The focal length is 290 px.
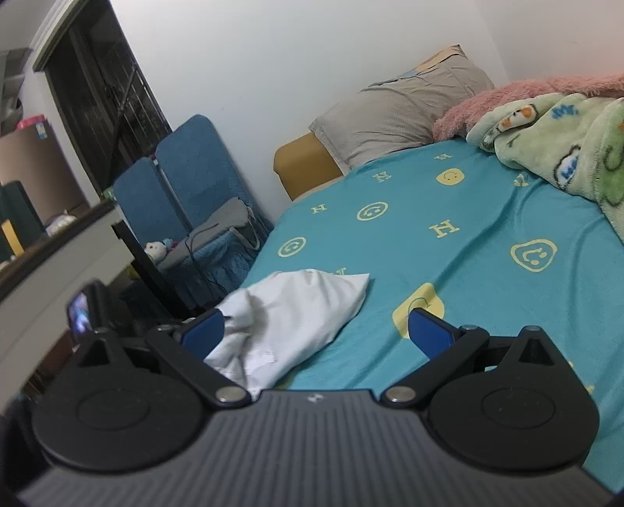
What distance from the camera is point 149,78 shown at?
3.694 ft

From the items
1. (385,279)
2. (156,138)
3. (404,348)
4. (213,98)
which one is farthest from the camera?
(156,138)

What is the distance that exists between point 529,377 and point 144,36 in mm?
1719

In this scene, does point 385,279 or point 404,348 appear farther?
point 385,279

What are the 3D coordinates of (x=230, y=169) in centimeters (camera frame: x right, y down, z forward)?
(-39.9, -33.9, 127.5)

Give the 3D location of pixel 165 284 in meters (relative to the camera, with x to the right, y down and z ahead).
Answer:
(-0.471, 0.131, 0.810)

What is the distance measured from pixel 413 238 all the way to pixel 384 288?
0.123 meters

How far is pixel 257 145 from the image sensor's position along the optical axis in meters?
1.235

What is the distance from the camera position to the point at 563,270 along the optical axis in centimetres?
26.1

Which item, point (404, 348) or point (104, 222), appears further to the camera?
point (104, 222)

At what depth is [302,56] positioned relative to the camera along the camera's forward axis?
1.012 meters

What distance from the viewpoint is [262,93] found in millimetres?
1114

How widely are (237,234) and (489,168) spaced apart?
2.774ft

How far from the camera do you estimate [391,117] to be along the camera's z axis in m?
0.881

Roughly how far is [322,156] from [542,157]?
781 mm

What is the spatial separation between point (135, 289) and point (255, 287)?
105.0 centimetres

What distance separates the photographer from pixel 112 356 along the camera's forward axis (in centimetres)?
6.3

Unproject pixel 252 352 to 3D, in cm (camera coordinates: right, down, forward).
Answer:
(-7.6, 13.2, 32.4)

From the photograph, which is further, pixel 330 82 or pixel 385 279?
pixel 330 82

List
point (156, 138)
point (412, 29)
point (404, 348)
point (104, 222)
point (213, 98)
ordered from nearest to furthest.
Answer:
point (404, 348)
point (104, 222)
point (412, 29)
point (213, 98)
point (156, 138)

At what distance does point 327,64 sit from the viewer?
1.015 meters

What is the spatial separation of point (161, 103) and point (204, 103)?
0.268 meters

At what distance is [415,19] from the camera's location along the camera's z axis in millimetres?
862
